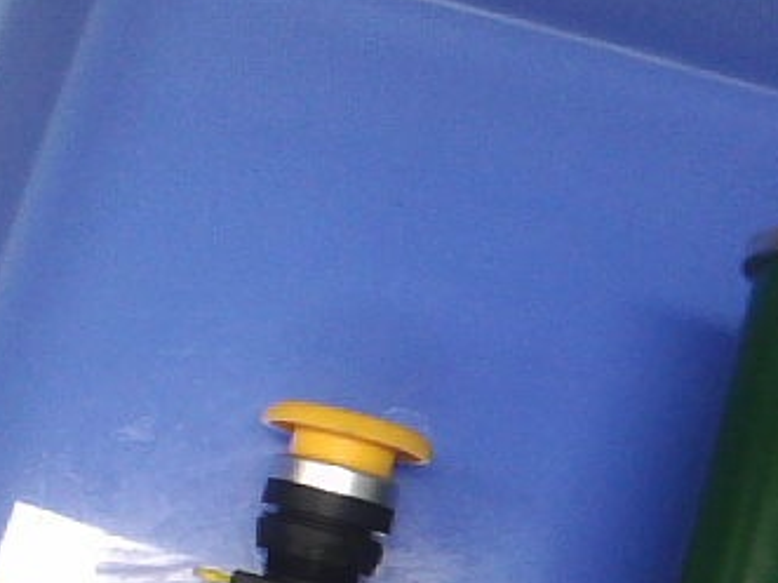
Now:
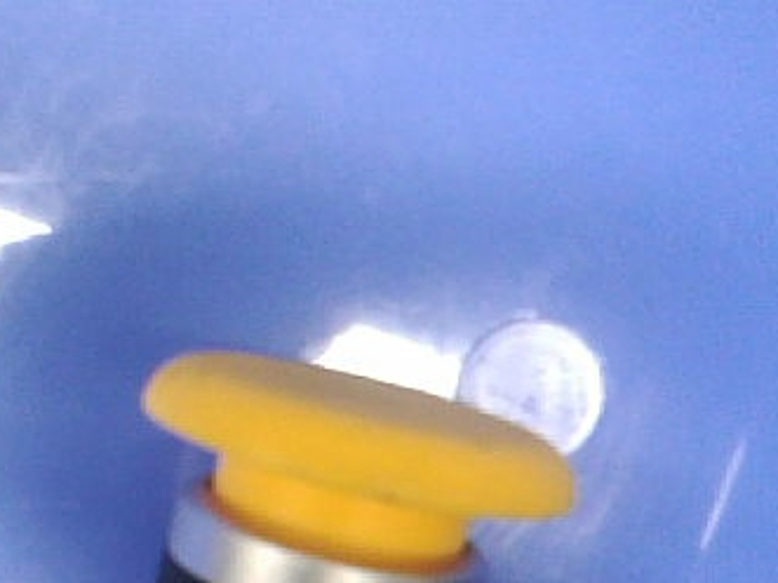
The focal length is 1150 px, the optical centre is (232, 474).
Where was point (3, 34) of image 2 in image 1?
[179, 295]
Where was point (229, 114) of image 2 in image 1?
[273, 326]
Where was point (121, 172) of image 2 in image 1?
[226, 350]
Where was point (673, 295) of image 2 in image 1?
[471, 400]
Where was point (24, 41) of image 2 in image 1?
[187, 298]
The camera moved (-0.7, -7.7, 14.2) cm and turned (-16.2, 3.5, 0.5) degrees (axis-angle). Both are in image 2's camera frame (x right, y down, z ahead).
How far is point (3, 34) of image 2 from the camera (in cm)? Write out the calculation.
Match in image 1: (179, 295)
Lens distortion: small
Corrected for the turn = (179, 295) rotated by (16.2, -3.5, -0.5) degrees = (97, -65)
Parallax in y = -65 - 34 = -99 px
Pixels from centre = -65 - 474 = -539 px
Depth = (focal length × move down - pixels from centre × move ahead) / parallax = (1150 × (-7.7) - (-539) × 14.2) / (-99) = (-8855 - (-7653.8)) / (-99) = -1201.2 / (-99) = 12.1 cm
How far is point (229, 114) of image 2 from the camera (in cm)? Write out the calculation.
Match in image 1: (273, 326)
Lens distortion: small
Corrected for the turn = (273, 326) rotated by (16.2, -3.5, -0.5) degrees = (200, -27)
Parallax in y = -27 - 114 = -141 px
Pixels from centre = -27 - 474 = -501 px
Depth = (focal length × move down - pixels from centre × move ahead) / parallax = (1150 × (-7.7) - (-501) × 14.2) / (-141) = (-8855 - (-7114.2)) / (-141) = -1740.8 / (-141) = 12.3 cm
